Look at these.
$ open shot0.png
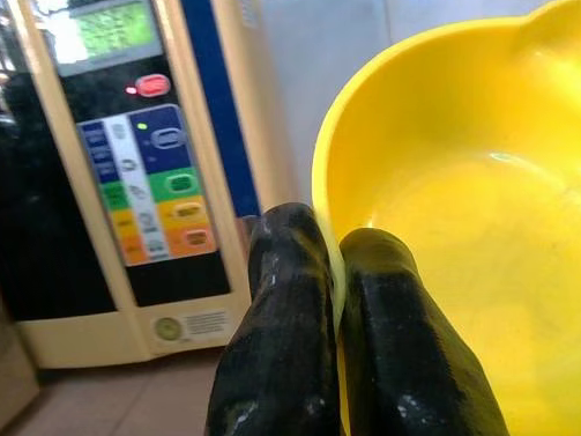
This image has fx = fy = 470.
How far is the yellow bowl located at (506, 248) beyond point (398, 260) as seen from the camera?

Around 2.3 inches deeper.

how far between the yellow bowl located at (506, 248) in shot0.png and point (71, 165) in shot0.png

I get 10.7 inches.

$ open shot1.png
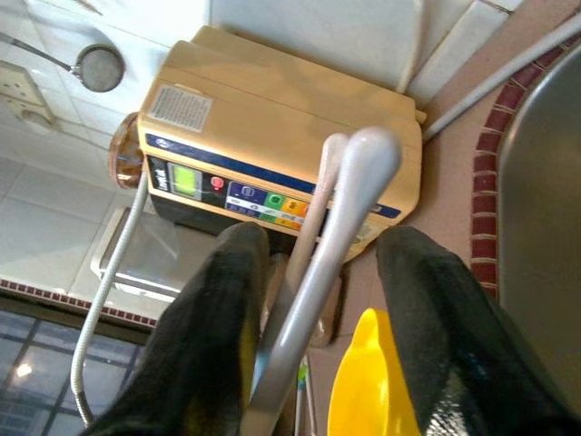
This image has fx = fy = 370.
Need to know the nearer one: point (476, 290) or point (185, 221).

Going with point (476, 290).

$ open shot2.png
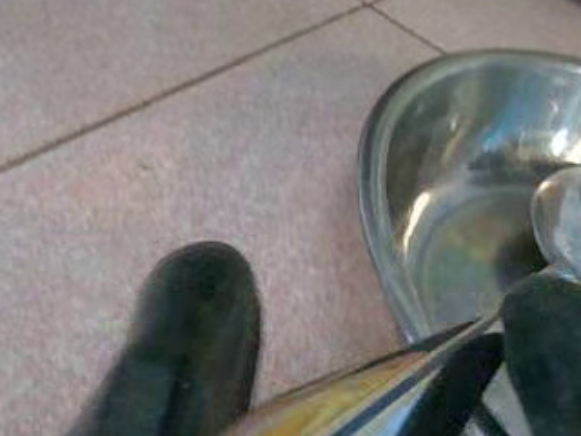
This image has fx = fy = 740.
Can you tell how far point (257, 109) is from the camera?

Maybe 7.8 inches.

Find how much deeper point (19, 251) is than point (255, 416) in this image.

About 2.7 inches.

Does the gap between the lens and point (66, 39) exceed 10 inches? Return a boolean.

False

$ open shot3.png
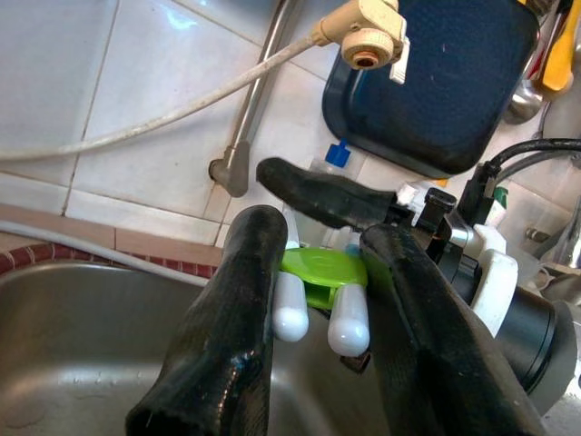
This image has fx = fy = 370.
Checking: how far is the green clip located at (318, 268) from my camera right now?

Maybe 3.7 inches.

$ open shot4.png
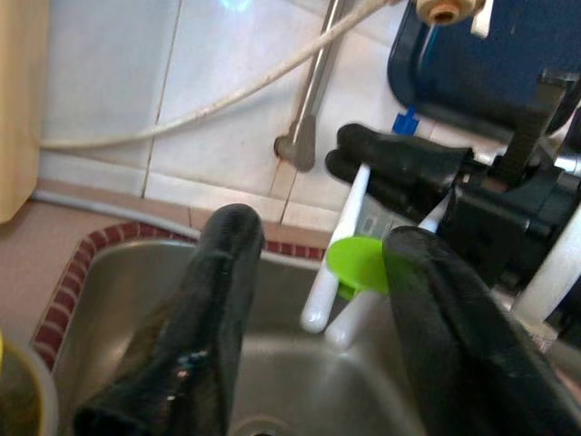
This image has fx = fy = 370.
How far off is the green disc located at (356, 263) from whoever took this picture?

Somewhere near 4.6 inches.

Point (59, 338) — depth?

Approximately 9.3 inches.

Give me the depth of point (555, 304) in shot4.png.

Around 4.8 inches.

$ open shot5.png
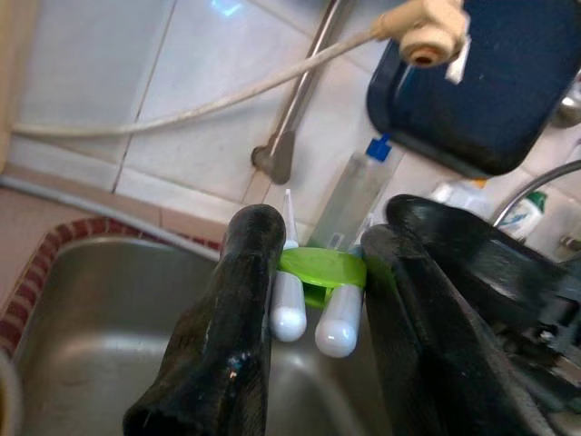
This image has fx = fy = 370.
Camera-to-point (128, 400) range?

I'd estimate 15.6 inches.

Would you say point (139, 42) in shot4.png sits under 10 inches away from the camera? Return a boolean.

False

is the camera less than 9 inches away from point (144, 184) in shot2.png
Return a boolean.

True

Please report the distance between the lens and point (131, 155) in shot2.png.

Depth: 6.7 inches.

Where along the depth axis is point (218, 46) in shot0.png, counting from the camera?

Roughly 11.0 inches from the viewpoint.

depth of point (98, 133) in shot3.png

Point (98, 133) in shot3.png sits about 16.5 inches away.

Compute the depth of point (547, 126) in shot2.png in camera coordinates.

Looks like 7.8 inches.

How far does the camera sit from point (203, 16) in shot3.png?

Its depth is about 16.8 inches.

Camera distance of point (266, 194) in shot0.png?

Around 12.1 inches.

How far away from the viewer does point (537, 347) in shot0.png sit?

Estimated at 5.1 inches.

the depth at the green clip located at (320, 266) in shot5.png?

Somewhere near 3.8 inches.

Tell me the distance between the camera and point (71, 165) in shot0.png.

Maybe 12.2 inches.

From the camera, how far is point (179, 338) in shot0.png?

Its depth is about 13.4 inches.

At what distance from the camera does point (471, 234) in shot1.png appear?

Somewhere near 11.5 inches.

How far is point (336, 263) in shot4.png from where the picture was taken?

Depth: 4.7 inches.

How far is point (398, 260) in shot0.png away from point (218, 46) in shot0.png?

Straight line: 9.2 inches.

